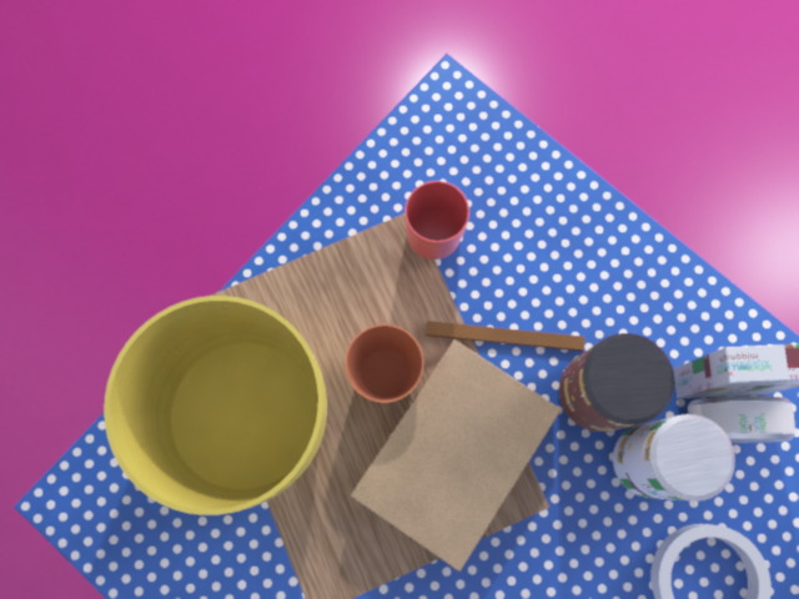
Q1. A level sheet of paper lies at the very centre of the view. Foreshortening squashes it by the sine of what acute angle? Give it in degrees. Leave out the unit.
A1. 78

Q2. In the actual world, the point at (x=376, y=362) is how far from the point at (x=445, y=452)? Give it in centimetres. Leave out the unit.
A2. 11

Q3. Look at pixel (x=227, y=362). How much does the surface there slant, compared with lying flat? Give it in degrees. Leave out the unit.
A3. 0

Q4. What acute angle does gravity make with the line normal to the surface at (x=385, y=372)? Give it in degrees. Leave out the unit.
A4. 0

